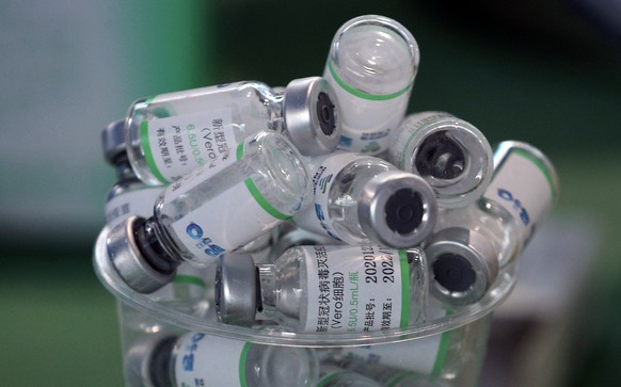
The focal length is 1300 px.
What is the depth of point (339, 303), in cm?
21.5
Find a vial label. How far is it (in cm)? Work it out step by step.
Position in the image: (227, 221)
Edges: (180, 240), (270, 204)
Size in pixels = √((270 - 180)² + (240 - 204)²) = 97 px
True size ≈ 1.6 cm
Depth = focal length × true size / size in pixels = 1300 × 1.6 / 97 = 21.4 cm
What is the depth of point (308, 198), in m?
0.222
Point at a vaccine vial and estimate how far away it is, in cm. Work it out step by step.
Position in the image: (226, 124)
Edges: (126, 141), (337, 105)
Size in pixels = √((337 - 126)² + (141 - 105)²) = 214 px
True size ≈ 3.8 cm
Depth = focal length × true size / size in pixels = 1300 × 3.8 / 214 = 23.1 cm
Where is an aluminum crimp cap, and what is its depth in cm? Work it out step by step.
Position in the image: (397, 209)
Edges: (363, 193), (433, 225)
Size in pixels = √((433 - 363)² + (225 - 193)²) = 77 px
True size ≈ 1.2 cm
Depth = focal length × true size / size in pixels = 1300 × 1.2 / 77 = 20.3 cm
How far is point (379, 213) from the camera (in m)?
0.207
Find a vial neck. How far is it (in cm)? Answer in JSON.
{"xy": [266, 291], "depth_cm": 22.0}
